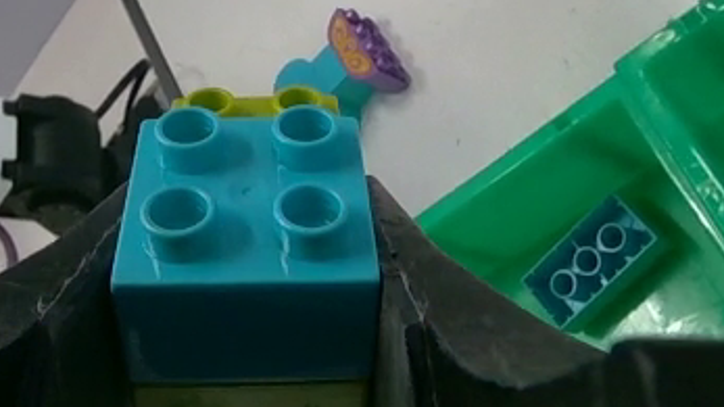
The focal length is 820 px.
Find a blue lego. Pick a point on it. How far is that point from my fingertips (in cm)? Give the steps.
Where the fingertips would meet: at (257, 189), depth ~ 14.9 cm
Blue lego: at (245, 264), depth ~ 9.6 cm
Forward = object depth - fingertip depth = 9.6 - 14.9 = -5.3 cm
Right of the fingertips ~ 0.0 cm
Down from the fingertips ~ 0.2 cm
Total distance = sqrt(forward**2 + right**2 + down**2) = sqrt((-5.3)**2 + 0.0**2 + 0.2**2) = 5.3 cm
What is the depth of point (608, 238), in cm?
38.5
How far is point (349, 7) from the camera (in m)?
0.58
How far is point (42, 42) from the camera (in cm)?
88.5
